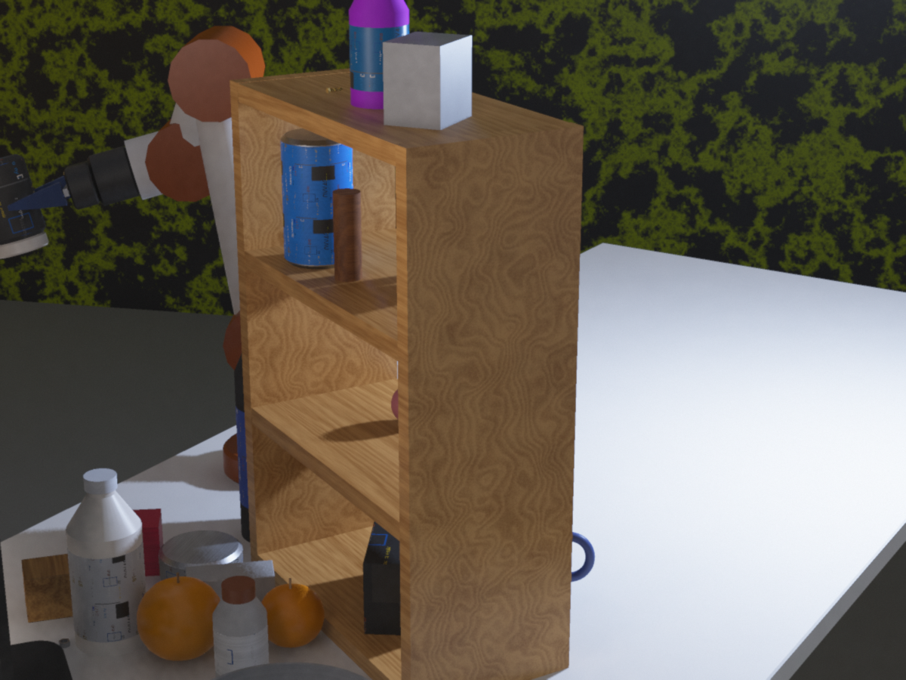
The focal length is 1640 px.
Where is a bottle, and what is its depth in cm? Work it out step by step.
Pixel: (239, 627)
Opposite edges: (237, 575), (242, 668)
Size in pixels = sqrt((242 - 237)^2 + (668 - 575)^2) = 93 px
Physical size: about 8.2 cm
Distance from the camera = focal length * physical size / size in pixels = 1640 * 8.2 / 93 = 144.6 cm
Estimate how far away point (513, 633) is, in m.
1.47
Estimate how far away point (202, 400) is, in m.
4.50
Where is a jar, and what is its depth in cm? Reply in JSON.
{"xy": [18, 223], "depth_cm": 182.4}
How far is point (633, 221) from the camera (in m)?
4.83
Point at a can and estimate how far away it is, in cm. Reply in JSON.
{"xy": [311, 196], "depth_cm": 150.5}
